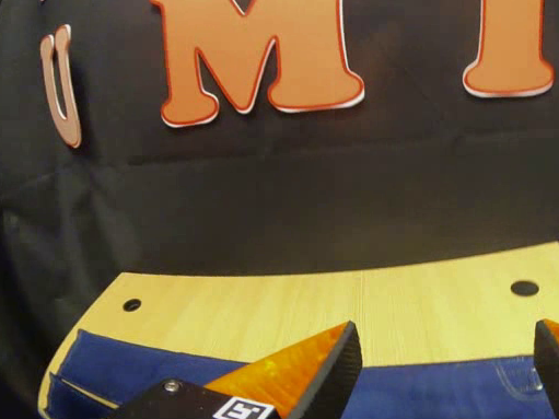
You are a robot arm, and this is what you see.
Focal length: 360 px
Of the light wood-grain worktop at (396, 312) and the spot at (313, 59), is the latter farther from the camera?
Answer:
no
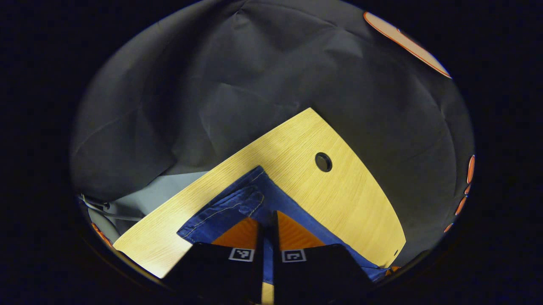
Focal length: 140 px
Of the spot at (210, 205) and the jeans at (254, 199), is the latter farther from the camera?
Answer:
yes
